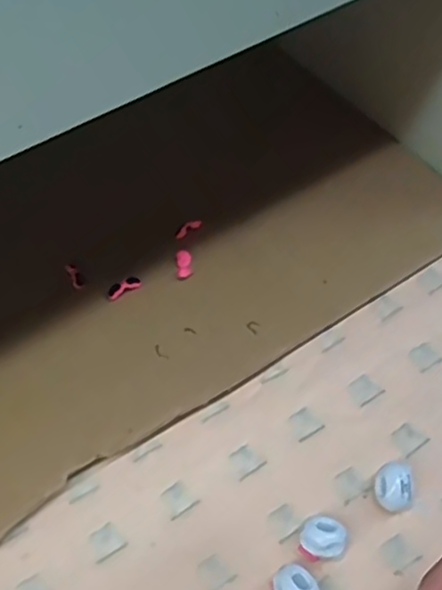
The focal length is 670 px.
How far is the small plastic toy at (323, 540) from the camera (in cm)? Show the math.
Edges: (299, 537), (347, 537)
Physical size ≈ 2.6 cm
Size in pixels = 347 − 299 = 48 px
Distance from the camera = focal length × physical size ÷ size in pixels = 670 × 2.6 ÷ 48 = 36.3 cm
